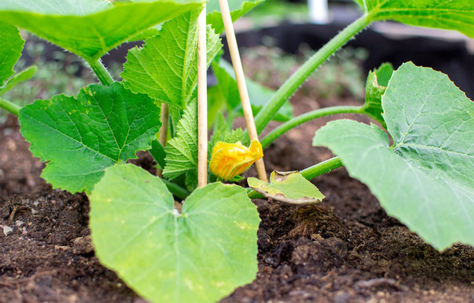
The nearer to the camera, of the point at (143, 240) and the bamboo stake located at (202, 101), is the point at (143, 240).
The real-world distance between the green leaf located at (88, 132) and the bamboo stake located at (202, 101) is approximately 0.132 m.
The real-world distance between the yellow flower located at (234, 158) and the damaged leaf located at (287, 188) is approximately 0.068 m.
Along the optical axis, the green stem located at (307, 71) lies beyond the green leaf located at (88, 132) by 0.124 m.
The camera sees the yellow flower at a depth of 0.645 m.
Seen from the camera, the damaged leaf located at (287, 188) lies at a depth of 0.634 m.
